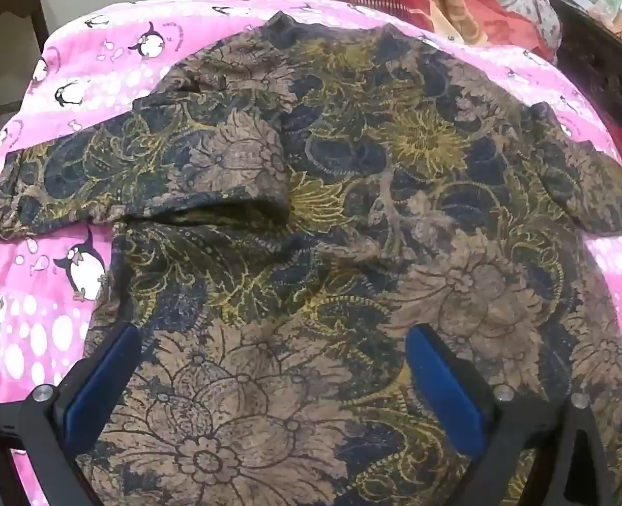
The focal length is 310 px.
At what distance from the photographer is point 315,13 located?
1.084 ft

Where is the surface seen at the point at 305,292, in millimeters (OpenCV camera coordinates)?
(-3, 24, 192)

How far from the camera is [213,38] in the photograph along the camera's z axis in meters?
0.271

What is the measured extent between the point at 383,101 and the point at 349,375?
246mm

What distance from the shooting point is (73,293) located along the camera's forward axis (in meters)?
0.170

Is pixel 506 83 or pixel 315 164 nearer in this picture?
pixel 315 164

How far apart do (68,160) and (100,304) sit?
0.152 m

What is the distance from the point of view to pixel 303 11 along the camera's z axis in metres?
0.332

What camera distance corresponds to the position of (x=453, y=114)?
28.3 cm

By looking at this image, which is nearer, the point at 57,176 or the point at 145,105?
the point at 57,176

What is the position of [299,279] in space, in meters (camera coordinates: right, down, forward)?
(-0.007, 0.017, 0.194)

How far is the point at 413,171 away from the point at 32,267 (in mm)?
323

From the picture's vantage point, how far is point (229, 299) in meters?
0.185

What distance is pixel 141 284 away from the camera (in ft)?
0.592

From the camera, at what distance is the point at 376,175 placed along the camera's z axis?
246mm

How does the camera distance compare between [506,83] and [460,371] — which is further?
[506,83]

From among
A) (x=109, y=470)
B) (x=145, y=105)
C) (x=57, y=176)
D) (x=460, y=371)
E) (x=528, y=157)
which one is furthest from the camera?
(x=528, y=157)

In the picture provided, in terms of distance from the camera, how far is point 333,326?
0.183 meters

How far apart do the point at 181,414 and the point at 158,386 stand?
0.069 feet

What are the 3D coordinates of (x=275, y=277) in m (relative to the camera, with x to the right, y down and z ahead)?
(-0.022, 0.015, 0.194)

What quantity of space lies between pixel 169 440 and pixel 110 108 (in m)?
0.313

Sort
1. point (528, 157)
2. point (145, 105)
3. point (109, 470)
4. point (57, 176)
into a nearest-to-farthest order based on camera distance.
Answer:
point (109, 470)
point (57, 176)
point (145, 105)
point (528, 157)

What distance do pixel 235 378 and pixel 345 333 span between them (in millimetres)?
69
